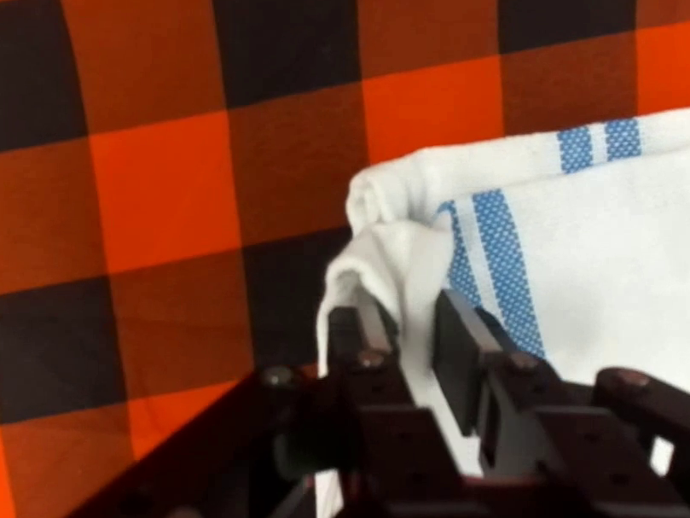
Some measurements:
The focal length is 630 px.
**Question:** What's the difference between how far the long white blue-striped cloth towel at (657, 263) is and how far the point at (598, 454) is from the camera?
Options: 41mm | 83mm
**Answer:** 83mm

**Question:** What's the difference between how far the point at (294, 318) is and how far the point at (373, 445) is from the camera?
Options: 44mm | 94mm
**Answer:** 94mm

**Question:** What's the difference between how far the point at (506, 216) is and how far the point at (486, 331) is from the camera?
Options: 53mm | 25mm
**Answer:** 25mm

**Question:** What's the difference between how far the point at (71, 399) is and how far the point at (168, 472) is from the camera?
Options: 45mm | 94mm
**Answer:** 94mm

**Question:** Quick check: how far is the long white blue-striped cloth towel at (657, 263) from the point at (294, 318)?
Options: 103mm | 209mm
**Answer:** 103mm

